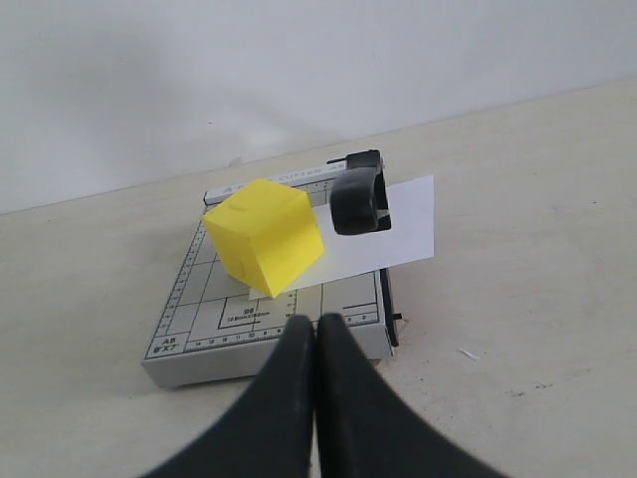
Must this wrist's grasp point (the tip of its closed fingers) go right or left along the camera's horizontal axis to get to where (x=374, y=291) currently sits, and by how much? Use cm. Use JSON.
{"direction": "right", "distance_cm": 4.2}

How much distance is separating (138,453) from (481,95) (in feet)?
1.701

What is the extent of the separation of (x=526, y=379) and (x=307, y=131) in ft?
1.382

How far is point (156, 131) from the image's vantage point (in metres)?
0.653

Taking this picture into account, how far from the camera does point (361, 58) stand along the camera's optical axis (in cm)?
57.8

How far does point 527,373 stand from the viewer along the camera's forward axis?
1.020ft

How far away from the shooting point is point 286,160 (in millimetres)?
651

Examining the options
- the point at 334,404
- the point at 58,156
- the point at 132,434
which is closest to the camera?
the point at 334,404

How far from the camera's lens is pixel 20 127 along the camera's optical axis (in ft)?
2.166

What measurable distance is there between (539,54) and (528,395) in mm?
418

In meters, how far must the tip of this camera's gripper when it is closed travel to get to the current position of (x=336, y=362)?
0.029

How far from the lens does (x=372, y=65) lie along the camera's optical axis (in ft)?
1.913

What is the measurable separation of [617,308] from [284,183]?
30.7 cm

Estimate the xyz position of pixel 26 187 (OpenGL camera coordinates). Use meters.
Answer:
(-0.423, 0.044, -0.721)

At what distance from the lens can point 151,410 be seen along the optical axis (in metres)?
0.369

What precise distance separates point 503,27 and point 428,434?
57.1 centimetres

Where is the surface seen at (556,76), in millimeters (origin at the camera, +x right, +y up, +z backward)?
(282, 166, -582)

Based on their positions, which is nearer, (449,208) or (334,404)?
(334,404)

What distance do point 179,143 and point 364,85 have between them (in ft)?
0.849

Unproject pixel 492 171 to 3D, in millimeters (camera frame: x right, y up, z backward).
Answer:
(179, 47, -504)

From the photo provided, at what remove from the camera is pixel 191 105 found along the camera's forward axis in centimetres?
62.6

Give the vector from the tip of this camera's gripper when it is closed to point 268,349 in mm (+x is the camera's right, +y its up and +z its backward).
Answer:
(-34, -60, -224)

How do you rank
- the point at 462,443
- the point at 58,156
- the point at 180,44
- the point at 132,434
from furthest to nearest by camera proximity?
1. the point at 58,156
2. the point at 180,44
3. the point at 132,434
4. the point at 462,443

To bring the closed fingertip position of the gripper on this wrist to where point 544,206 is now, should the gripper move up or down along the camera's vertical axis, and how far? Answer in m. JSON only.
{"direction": "up", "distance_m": 0.042}

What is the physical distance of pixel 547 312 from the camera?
0.345 metres

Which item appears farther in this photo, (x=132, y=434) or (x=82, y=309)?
(x=82, y=309)

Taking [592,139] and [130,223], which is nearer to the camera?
[592,139]
